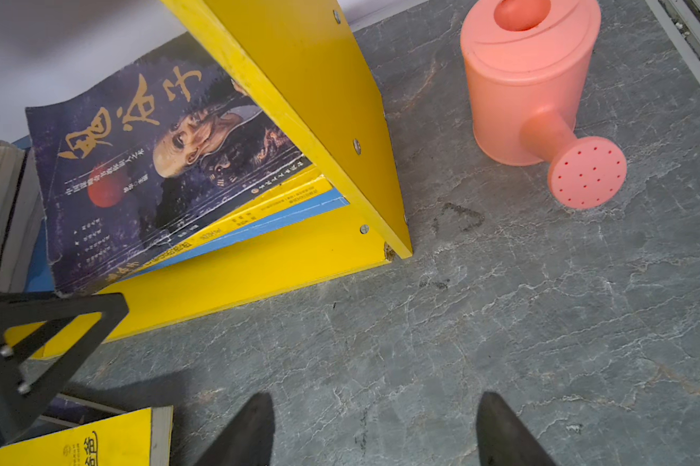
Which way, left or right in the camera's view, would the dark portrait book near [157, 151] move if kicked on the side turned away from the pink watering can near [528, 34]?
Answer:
right
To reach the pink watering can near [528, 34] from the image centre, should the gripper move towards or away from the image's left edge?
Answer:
away from
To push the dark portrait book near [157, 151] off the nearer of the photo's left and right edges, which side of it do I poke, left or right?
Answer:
right
